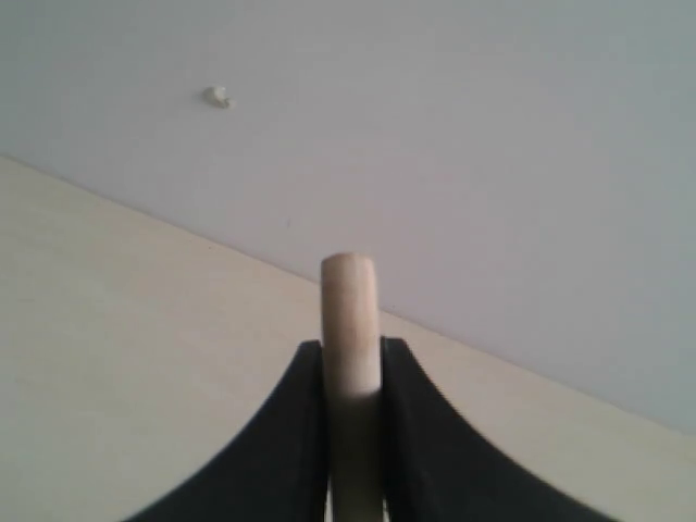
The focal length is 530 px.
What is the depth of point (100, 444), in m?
0.268
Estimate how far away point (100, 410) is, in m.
0.285
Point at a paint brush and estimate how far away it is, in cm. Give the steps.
Pixel: (349, 309)
Endpoints: (324, 388), (380, 387)
Size in the image = sqrt((380 - 324)^2 + (388 - 387)^2) = 56 px
Real size: about 1.0 cm
Depth = focal length * real size / size in the image = 530 * 1.0 / 56 = 9.5 cm
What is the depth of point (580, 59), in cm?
36.3
